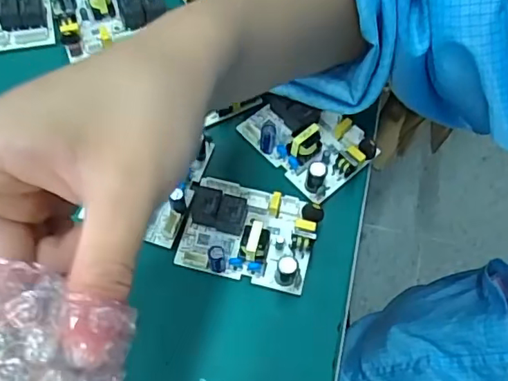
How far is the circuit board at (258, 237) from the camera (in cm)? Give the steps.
Edges: (186, 217), (312, 250)
True size ~ 8.0 cm
Apparent size = sqrt((312 - 186)**2 + (250 - 217)**2) = 130 px
Focal length ~ 540 px
Depth = focal length * true size / apparent size = 540 * 8.0 / 130 = 33.2 cm
